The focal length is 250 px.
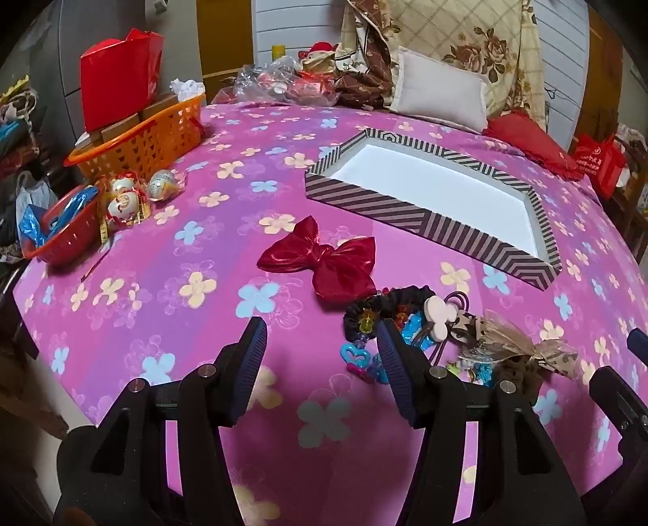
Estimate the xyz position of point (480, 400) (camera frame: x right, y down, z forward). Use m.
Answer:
(0.054, 0.046, 0.062)

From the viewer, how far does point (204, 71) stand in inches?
38.43

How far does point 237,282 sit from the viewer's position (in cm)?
22.1

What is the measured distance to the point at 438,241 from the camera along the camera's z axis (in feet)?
0.83

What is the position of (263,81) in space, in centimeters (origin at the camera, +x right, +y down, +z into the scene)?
(-22.0, -70.1, 75.0)

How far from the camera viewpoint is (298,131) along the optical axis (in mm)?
500

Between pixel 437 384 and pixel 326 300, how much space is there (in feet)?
0.39

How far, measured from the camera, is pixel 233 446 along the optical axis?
0.418ft

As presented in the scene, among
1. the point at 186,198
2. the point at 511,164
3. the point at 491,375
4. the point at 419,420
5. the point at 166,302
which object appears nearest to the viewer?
the point at 419,420

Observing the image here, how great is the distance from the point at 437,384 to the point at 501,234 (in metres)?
0.30

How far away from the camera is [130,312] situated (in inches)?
7.62

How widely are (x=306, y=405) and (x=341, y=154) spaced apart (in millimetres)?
335

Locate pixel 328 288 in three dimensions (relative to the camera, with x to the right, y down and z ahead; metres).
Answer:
(0.006, 0.018, 0.185)

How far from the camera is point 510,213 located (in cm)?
30.8

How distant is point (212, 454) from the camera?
0.04m

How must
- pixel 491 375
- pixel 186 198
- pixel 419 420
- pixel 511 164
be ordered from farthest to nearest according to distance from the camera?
pixel 511 164 > pixel 186 198 > pixel 491 375 > pixel 419 420

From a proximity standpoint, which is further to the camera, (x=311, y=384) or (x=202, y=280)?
(x=202, y=280)

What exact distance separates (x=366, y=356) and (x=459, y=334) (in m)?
0.08

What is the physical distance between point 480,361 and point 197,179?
1.395 ft

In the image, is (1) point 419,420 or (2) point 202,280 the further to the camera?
(2) point 202,280

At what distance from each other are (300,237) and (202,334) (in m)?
0.12

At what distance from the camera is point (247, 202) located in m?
0.31

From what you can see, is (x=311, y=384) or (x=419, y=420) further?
(x=311, y=384)
